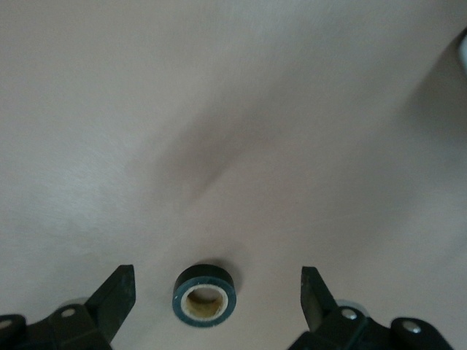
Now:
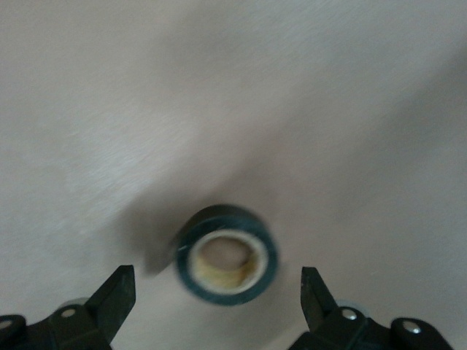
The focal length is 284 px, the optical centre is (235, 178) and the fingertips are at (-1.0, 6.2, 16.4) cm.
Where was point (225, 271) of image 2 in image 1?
[203, 305]
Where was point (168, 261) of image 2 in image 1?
[166, 302]
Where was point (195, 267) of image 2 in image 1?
[185, 307]
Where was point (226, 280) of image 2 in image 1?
[205, 311]
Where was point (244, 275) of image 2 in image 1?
[216, 308]
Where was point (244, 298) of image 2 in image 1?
[217, 322]
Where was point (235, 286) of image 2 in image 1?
[210, 316]
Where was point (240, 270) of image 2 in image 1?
[213, 304]
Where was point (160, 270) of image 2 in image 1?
[162, 308]
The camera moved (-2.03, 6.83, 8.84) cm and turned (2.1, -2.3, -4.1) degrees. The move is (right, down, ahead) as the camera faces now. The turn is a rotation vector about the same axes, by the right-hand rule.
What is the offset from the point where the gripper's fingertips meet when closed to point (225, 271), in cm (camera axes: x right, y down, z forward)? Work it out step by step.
In image 1: (203, 305)
Lens distortion: small
With the camera's turn undone = (203, 305) rotated by (-2.1, 2.3, 4.1) degrees = (205, 315)
Shift in y = 315 - 271 = 44 px
Pixels from centre = 315 - 178 = 137 px
Depth = (focal length × move down - pixels from centre × move ahead) / shift = (284 × 6.83 - 137 × 8.84) / 44 = (1939.72 - 1211.08) / 44 = 728.64 / 44 = 16.6 cm
Right of the camera = (x - centre x) × depth / focal length = (225 - 235) × 16.6 / 284 = -0.6 cm
Down from the camera = (y - centre y) × depth / focal length = (271 - 178) × 16.6 / 284 = 5.4 cm
From the fingertips = (right, down, depth) - fingertips = (-0.6, 5.4, 16.6) - (-1.0, 6.2, 16.4) = (0.4, -0.8, 0.2) cm
Between the fingers? yes
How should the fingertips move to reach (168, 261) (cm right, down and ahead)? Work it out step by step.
In image 1: (166, 302)
Lens distortion: small
With the camera's turn undone = (166, 302) rotated by (-2.1, 2.3, 4.1) degrees = (168, 308)
Shift in y = 308 - 261 = 47 px
Pixels from centre = 308 - 178 = 130 px
Depth = (focal length × move down - pixels from centre × move ahead) / shift = (284 × 6.83 - 130 × 8.84) / 47 = (1939.72 - 1149.2) / 47 = 790.52 / 47 = 16.8 cm
Right of the camera = (x - centre x) × depth / focal length = (168 - 235) × 16.8 / 284 = -4.0 cm
Down from the camera = (y - centre y) × depth / focal length = (261 - 178) × 16.8 / 284 = 4.9 cm
From the fingertips = (right, down, depth) - fingertips = (-4.0, 4.9, 16.8) - (-1.0, 6.2, 16.4) = (-3.0, -1.3, 0.4) cm
Between the fingers? maybe
